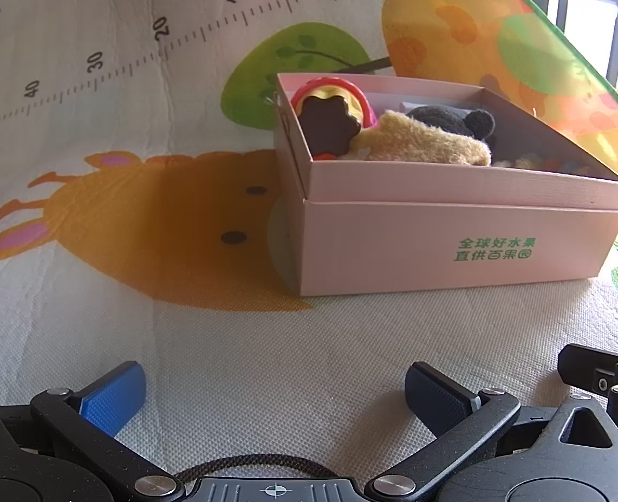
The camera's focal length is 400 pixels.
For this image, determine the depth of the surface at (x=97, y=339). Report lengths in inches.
6.2 in
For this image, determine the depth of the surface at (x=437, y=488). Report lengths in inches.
2.5 in
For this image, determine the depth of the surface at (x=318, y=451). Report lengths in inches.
5.1 in
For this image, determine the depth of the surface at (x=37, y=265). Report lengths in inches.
7.4 in
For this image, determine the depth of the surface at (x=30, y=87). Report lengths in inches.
16.6 in
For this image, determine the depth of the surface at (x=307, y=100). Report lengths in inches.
8.9 in
